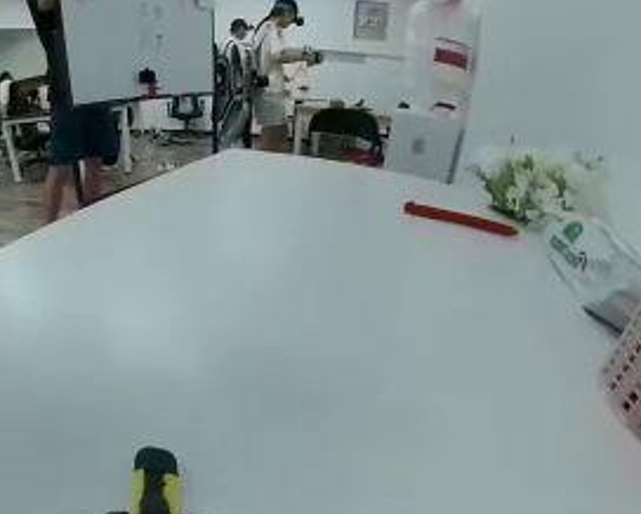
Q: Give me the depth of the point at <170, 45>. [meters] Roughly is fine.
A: Approximately 1.7 m.
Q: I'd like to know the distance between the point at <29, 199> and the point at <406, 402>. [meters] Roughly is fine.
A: Close to 3.6 m.
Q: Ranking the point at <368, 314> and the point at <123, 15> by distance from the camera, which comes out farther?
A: The point at <123, 15> is farther.
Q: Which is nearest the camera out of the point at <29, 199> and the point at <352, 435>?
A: The point at <352, 435> is closer to the camera.
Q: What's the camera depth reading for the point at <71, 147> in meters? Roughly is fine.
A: I'd estimate 1.6 m.
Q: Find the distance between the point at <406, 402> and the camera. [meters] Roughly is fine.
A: Roughly 0.2 m.
